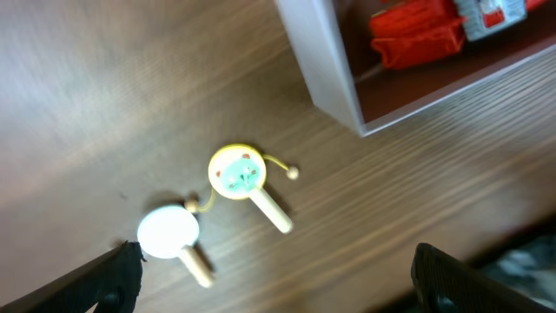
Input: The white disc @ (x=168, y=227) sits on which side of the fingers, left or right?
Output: I'd say left.
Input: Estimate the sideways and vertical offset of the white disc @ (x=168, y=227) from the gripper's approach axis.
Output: The gripper should go 0.096 metres to the left and 0.092 metres down.
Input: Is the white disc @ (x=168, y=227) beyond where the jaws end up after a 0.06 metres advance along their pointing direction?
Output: Yes
